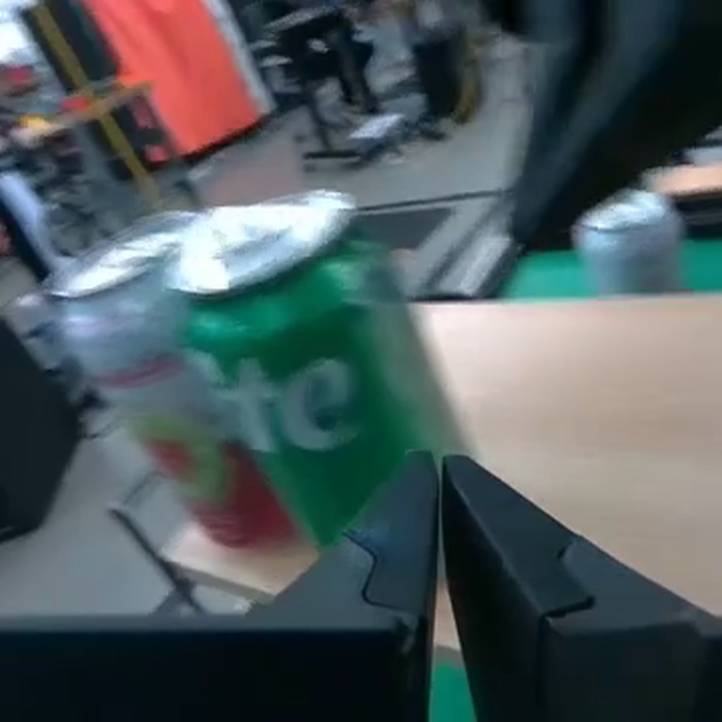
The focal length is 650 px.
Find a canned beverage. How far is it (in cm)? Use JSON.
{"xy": [121, 313], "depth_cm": 20.3}
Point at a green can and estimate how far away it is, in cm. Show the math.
Pixel: (303, 341)
Edge pixels: (223, 405), (404, 295)
Apparent size = √((404 - 223)² + (405 - 295)²) = 212 px
Real size ≈ 6.0 cm
Depth = focal length × real size / apparent size = 650 × 6.0 / 212 = 18.4 cm
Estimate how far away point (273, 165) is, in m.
5.037
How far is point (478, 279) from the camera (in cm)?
67.3
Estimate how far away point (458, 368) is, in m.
0.318
